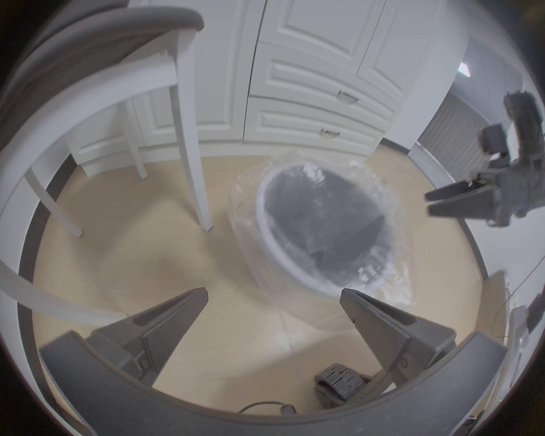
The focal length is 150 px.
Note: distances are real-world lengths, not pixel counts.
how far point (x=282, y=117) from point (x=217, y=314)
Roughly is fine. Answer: I get 680 millimetres.
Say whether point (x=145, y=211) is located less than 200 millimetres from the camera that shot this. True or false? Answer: false
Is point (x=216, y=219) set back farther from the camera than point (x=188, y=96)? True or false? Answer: true
